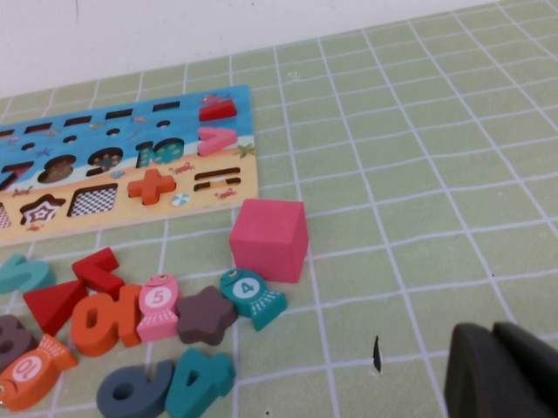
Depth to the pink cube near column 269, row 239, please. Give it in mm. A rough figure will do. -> about 306 mm
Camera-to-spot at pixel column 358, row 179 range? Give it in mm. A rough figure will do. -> about 399 mm
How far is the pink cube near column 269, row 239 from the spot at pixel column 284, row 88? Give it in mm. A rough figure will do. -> about 263 mm
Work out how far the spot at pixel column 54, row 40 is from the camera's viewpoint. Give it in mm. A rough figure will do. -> about 585 mm
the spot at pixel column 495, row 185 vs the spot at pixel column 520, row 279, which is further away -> the spot at pixel column 495, row 185
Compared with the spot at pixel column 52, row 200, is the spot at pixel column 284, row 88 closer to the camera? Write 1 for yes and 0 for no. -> 0
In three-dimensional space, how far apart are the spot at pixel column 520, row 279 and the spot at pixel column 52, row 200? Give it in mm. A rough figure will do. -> about 342 mm
